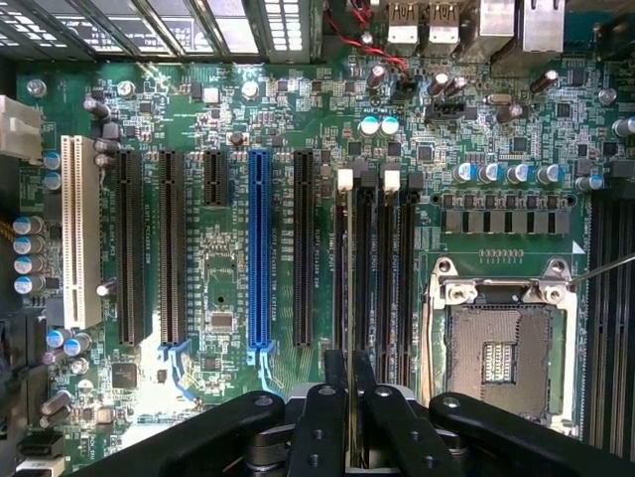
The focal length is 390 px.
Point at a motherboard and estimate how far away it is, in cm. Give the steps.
Position in the image: (245, 221)
Endpoints: (28, 267), (588, 240)
Span in the image = sqrt((588 - 28)^2 + (267 - 240)^2) = 561 px
Actual span: about 26.5 cm
Depth = focal length * actual span / span in the image = 390 * 26.5 / 561 = 18.4 cm
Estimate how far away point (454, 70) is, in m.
0.183
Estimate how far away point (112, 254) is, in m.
0.186
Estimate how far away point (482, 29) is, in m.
0.157
